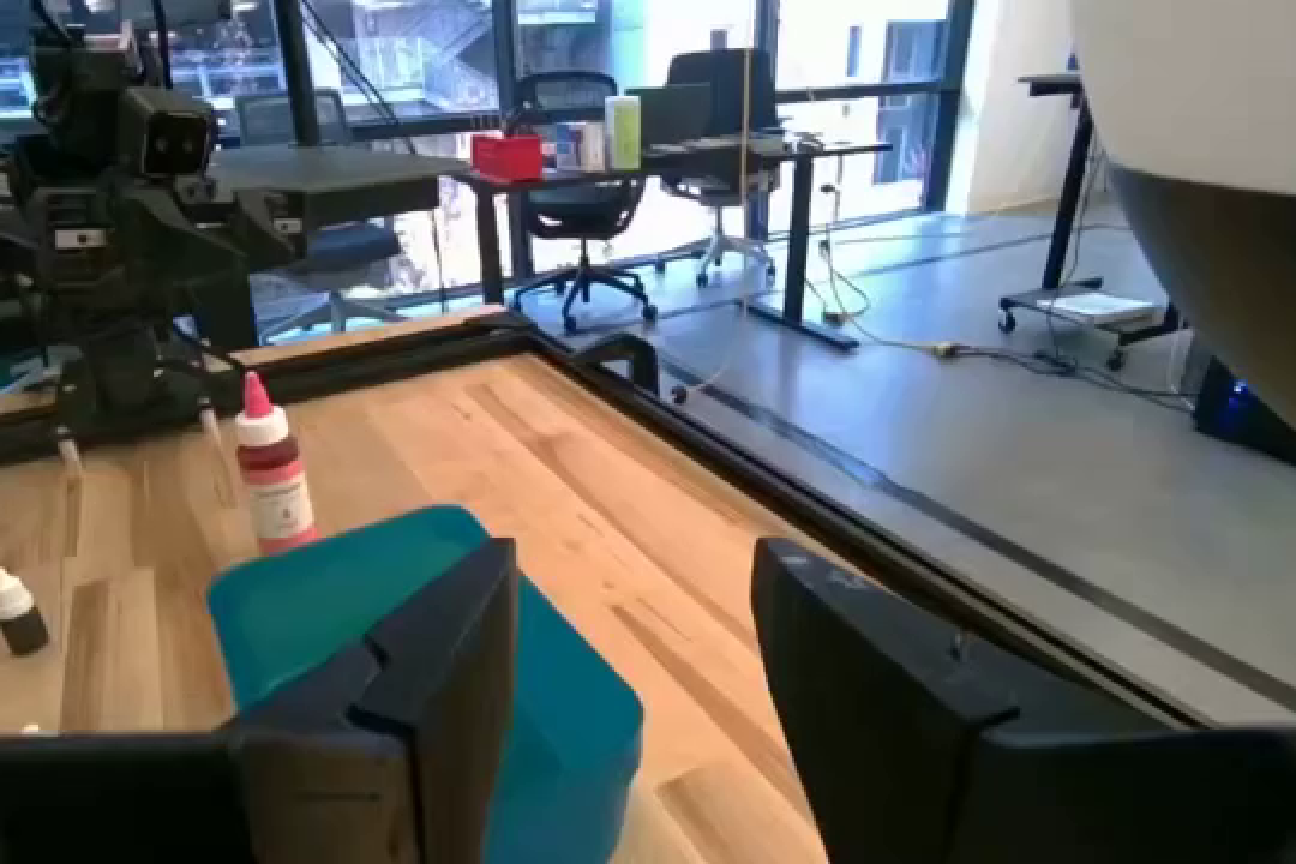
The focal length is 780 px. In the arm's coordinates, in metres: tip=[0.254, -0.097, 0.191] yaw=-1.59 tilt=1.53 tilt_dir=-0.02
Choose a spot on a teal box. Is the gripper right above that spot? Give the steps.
Teal box: at (298, 601)
Going straight down, the gripper lands: below the image
Error right in the image ≈ -0.142 m
Error up in the image ≈ 0.197 m
Image right, in the arm's axes = (cos(yaw), sin(yaw)) = (cos(-1.59), sin(-1.59)) = (-0.019, -1.000)
Image up, in the arm's axes = (-sin(yaw), cos(yaw)) = (1.000, -0.019)
Move = error right · image right + error up · image up = -0.142 · (-0.019, -1.000) + 0.197 · (1.000, -0.019) = (0.200, 0.138) m
New position = tip + move = (0.254, -0.097) + (0.200, 0.138) = (0.454, 0.041) m
Distance to move = √(0.200² + 0.138²) = 0.243 m
Lined up (within 0.02 m)? 0.243 ≥ 0.02, so no
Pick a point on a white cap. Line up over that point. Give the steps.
White cap: at (10, 598)
Going straight down, the gripper lands: below the image
Error right in the image ≈ -0.312 m
Error up in the image ≈ 0.241 m
Image right, in the arm's axes = (cos(yaw), sin(yaw)) = (cos(-1.59), sin(-1.59)) = (-0.019, -1.000)
Image up, in the arm's axes = (-sin(yaw), cos(yaw)) = (1.000, -0.019)
Move = error right · image right + error up · image up = -0.312 · (-0.019, -1.000) + 0.241 · (1.000, -0.019) = (0.247, 0.307) m
New position = tip + move = (0.254, -0.097) + (0.247, 0.307) = (0.501, 0.210) m
Distance to move = √(0.247² + 0.307²) = 0.394 m
Lined up before moving (within 0.02 m)? 0.394 ≥ 0.02, so no
